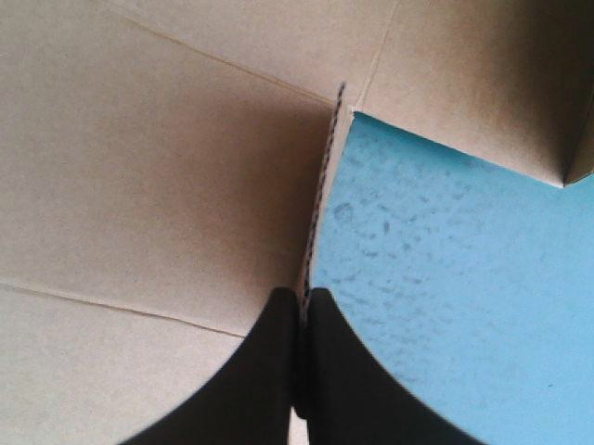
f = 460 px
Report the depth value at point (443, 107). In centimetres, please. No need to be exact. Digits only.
22
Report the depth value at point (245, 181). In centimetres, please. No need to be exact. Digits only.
19
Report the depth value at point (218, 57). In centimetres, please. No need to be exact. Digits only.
18
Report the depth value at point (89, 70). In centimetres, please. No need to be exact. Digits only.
16
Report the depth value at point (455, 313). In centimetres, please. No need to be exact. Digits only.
24
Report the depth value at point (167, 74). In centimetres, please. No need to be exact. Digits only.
17
